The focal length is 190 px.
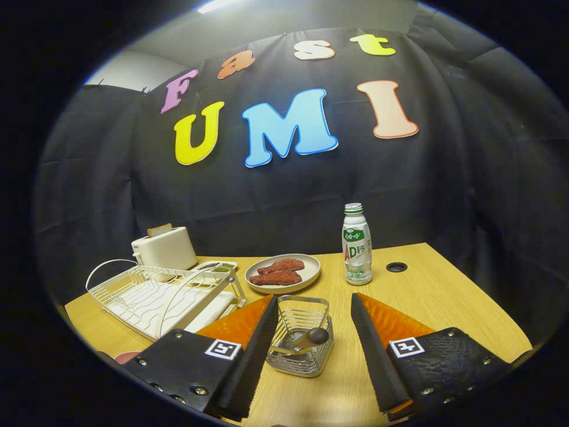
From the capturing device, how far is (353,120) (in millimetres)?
548

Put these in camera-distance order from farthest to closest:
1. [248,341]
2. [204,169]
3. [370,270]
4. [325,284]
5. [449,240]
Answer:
[204,169] → [449,240] → [325,284] → [370,270] → [248,341]

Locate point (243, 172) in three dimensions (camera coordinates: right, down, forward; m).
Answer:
(-0.153, -0.173, 0.693)

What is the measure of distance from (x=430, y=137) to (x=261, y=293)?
0.746 m

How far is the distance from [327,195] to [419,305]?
456mm

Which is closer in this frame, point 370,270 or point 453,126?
point 370,270

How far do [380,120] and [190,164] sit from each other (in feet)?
2.546

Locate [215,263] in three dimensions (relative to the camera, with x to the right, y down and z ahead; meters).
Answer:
(-0.246, 0.192, 0.628)

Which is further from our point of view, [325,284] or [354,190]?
[354,190]

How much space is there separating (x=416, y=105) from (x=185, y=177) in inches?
38.72

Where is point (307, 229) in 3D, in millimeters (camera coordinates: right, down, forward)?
(77, 62, 638)

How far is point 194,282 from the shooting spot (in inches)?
18.65

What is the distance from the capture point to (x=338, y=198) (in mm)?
595

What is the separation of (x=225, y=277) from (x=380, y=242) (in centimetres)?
48.1

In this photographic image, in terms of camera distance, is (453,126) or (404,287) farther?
(453,126)

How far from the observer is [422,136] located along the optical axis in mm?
479

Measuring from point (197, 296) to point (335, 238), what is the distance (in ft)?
1.508

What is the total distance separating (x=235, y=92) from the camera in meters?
0.680

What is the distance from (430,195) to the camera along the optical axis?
1.634 ft

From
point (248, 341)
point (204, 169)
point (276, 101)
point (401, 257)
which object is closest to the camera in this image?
point (248, 341)

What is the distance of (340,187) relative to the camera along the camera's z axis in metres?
0.588

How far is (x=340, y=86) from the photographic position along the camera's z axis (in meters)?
0.547

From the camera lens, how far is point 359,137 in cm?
55.0
